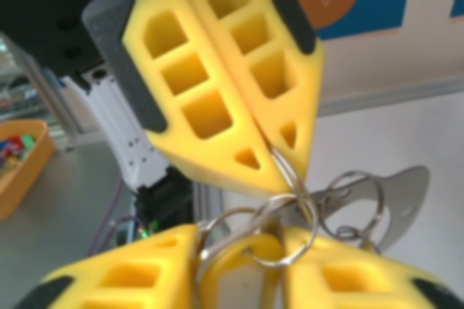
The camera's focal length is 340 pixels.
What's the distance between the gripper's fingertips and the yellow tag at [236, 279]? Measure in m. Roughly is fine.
0.01 m
